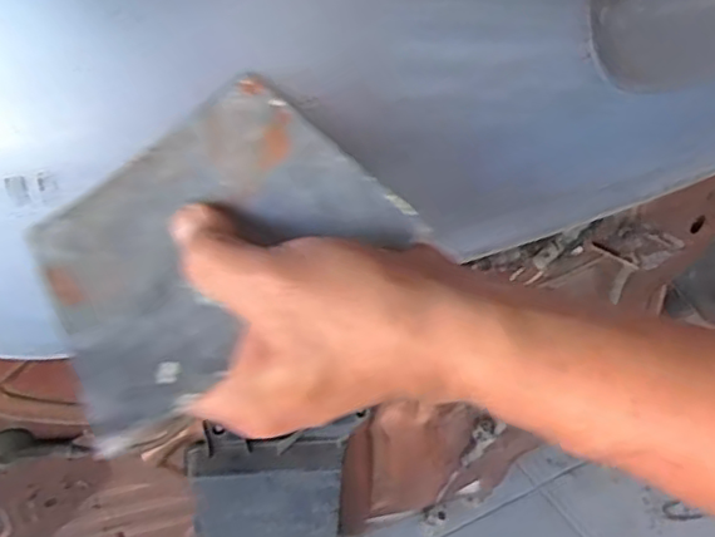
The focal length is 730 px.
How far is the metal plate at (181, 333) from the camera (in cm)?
29.3
